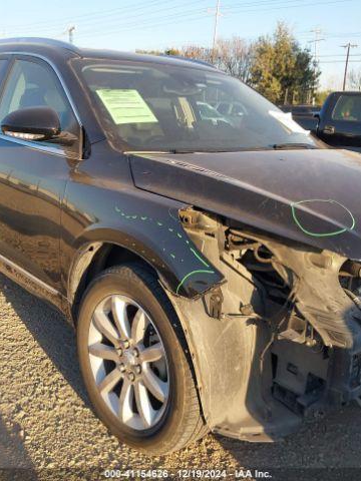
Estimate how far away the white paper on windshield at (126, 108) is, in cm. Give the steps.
Endpoints: (95, 91), (158, 121)
Real size ≈ 38.7 cm
Size in the image = √((158 - 95)² + (121 - 91)²) = 70 px
Focal length ≈ 510 px
Distance from the camera = focal length × real size / size in the image = 510 × 38.7 / 70 = 282.0 cm
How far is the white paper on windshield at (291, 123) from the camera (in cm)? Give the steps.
Endpoints: (268, 111), (309, 133)
Real size ≈ 32.1 cm
Size in the image = √((309 - 268)² + (133 - 111)²) = 47 px
Distance from the camera = focal length × real size / size in the image = 510 × 32.1 / 47 = 348.3 cm
